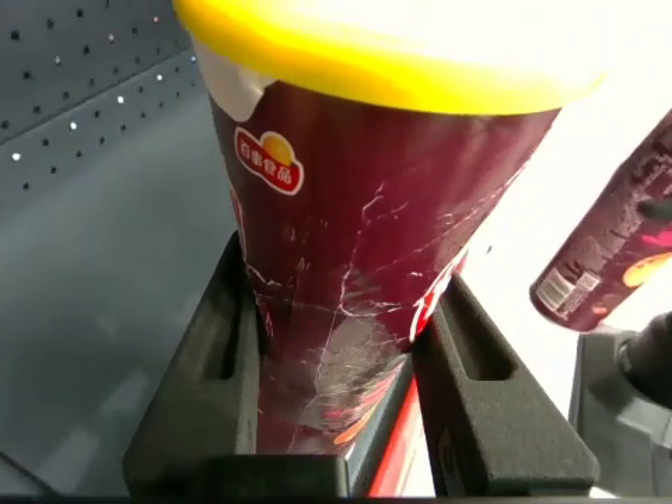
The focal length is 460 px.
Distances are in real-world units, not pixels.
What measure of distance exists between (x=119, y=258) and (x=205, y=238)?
0.061m

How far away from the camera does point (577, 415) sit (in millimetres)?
499

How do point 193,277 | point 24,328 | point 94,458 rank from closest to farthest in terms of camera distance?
1. point 94,458
2. point 24,328
3. point 193,277

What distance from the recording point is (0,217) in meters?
0.306

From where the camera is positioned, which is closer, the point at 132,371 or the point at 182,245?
the point at 132,371

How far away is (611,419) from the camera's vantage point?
1.629 feet

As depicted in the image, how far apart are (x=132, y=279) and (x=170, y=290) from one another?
2.7 cm

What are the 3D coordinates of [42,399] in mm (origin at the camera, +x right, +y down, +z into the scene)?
(-154, 78, 229)

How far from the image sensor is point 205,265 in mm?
315

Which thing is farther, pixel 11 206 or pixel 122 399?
pixel 11 206

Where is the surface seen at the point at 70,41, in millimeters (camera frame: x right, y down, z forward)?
(-189, -150, 317)

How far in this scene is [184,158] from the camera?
39.8 cm

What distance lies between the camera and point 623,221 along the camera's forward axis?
38.2 cm

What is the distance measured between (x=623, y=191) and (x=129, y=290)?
0.372 meters

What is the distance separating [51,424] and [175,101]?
332mm

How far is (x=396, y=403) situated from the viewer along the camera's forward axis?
268 mm

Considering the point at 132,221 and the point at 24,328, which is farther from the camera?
the point at 132,221

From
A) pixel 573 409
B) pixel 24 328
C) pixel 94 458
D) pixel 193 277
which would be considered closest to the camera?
pixel 94 458

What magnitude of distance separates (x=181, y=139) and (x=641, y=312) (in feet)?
1.862

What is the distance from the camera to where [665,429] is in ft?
1.640

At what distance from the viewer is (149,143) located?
15.95 inches

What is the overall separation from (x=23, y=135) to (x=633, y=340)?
616 mm

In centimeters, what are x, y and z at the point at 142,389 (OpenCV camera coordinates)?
(-10.7, 7.6, 24.4)
